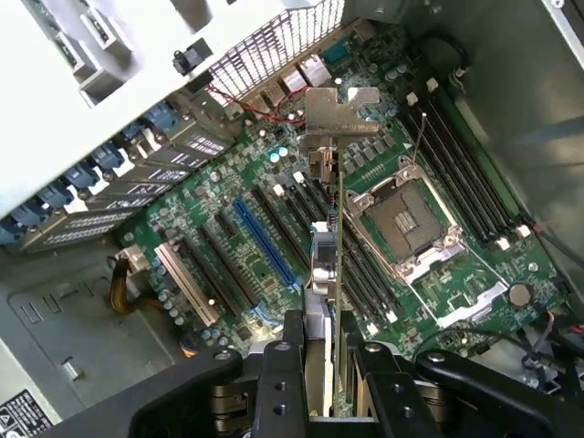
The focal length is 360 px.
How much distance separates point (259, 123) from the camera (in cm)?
32.0

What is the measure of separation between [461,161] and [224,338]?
27.0cm

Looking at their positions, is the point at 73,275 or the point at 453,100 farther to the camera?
the point at 453,100

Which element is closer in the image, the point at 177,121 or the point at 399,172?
the point at 177,121

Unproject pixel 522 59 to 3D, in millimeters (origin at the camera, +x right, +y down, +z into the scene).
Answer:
(133, -94, 204)

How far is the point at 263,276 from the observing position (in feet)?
1.09

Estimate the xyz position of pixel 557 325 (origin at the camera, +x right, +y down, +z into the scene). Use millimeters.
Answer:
(221, 85, 296)

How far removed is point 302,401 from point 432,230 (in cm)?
27.1

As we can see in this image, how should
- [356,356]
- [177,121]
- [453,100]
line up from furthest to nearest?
1. [453,100]
2. [177,121]
3. [356,356]

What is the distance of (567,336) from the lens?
32.6 centimetres

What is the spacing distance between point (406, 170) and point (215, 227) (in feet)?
0.59

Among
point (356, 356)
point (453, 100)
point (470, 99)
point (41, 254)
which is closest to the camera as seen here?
point (356, 356)

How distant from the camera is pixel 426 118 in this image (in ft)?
1.02

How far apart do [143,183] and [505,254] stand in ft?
1.03

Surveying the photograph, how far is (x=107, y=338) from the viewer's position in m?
0.27

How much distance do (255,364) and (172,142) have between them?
6.35 inches

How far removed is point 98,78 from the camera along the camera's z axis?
0.992 ft

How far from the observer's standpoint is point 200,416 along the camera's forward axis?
9.4cm

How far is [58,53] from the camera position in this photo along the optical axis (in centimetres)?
34.3

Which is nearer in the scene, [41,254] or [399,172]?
[41,254]

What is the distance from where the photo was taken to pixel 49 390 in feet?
0.67

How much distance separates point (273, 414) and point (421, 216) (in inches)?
10.89

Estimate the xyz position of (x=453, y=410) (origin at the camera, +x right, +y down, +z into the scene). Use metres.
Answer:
(0.045, 0.051, 0.097)
